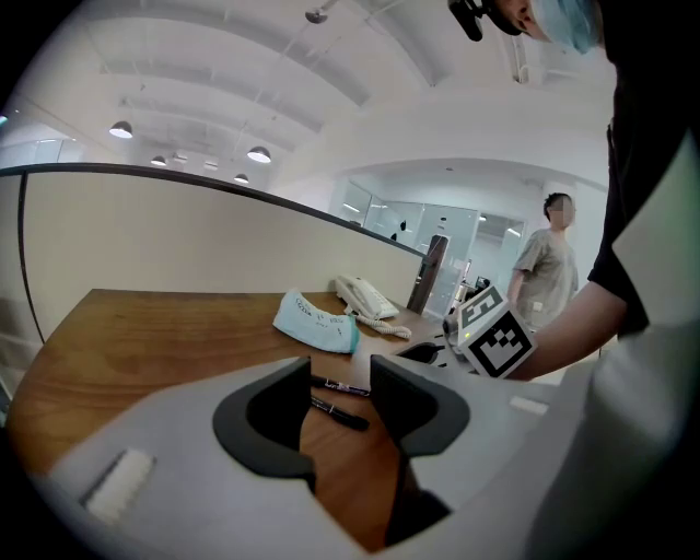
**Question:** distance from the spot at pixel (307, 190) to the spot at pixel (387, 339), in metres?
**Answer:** About 4.18 metres

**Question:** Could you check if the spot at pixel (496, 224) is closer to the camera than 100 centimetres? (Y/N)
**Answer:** N

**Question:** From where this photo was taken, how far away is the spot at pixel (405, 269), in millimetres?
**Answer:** About 1013 millimetres

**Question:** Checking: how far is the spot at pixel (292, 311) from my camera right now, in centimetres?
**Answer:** About 31 centimetres

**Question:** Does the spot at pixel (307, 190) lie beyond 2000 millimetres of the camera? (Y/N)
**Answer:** Y

